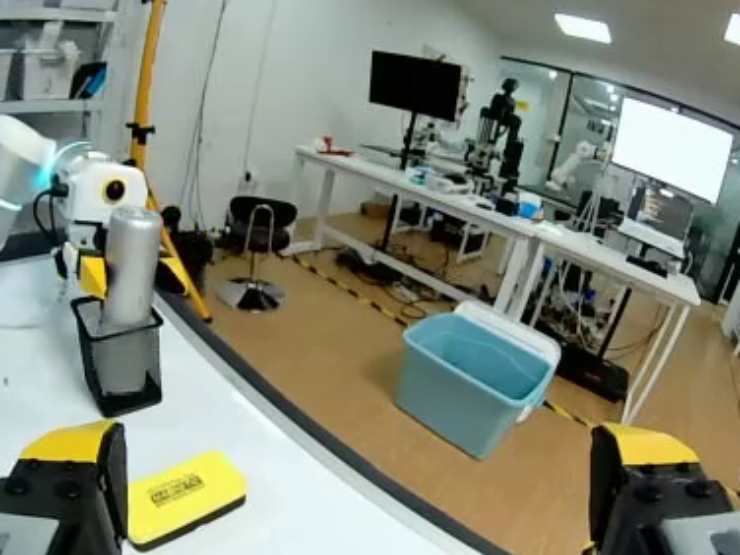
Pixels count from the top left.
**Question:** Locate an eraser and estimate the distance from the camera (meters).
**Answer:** 187,496, 0.26 meters

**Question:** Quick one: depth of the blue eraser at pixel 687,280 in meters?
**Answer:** can't see any blue eraser

